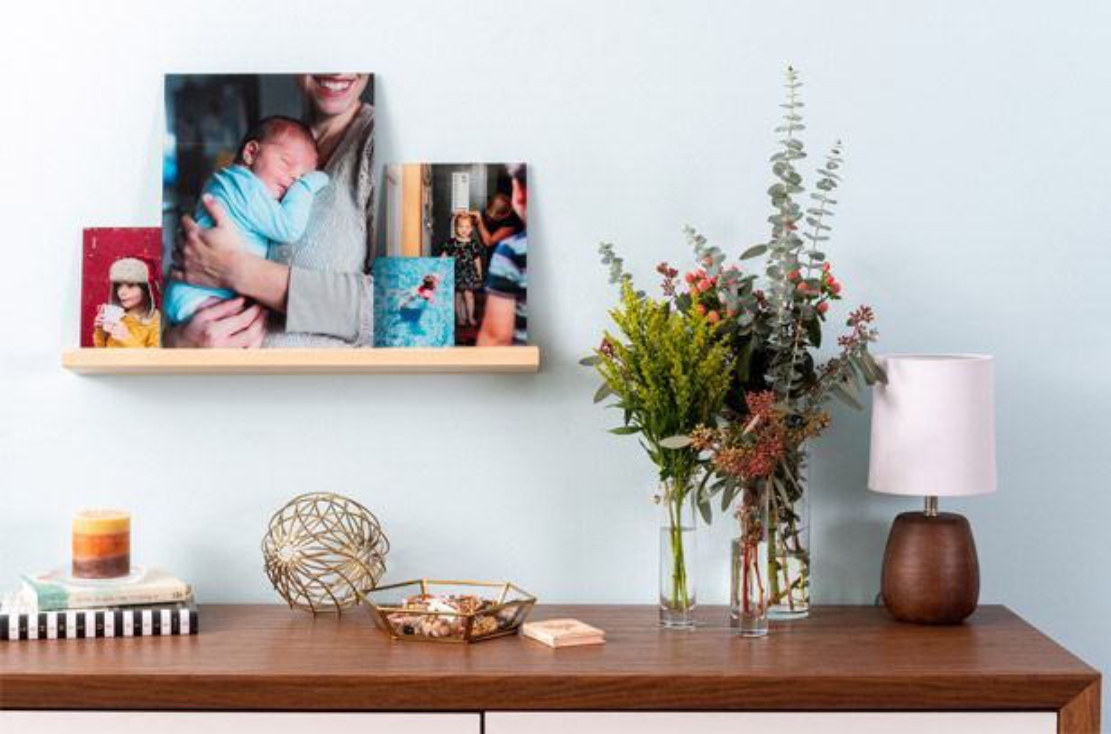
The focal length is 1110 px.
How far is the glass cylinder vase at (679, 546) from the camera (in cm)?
183.0
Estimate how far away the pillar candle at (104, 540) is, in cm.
182.1
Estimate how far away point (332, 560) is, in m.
1.91
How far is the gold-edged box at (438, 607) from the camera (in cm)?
175.4
